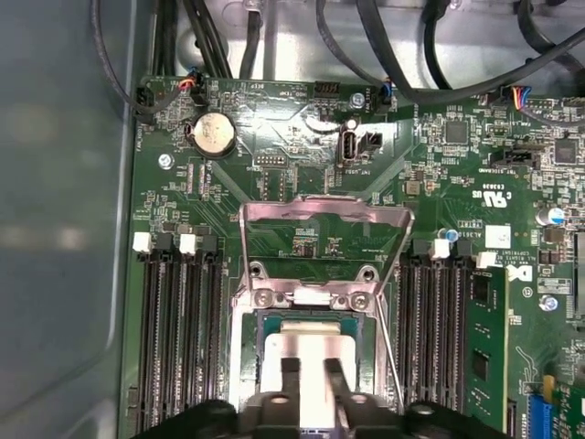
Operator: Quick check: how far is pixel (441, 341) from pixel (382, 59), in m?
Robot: around 0.132 m
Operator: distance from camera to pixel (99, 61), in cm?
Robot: around 14.8 cm
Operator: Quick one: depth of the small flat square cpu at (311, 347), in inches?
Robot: around 6.6 in
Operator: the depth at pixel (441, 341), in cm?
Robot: around 17.5 cm
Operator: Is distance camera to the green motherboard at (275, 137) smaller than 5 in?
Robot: no
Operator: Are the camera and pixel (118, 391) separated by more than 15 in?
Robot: no
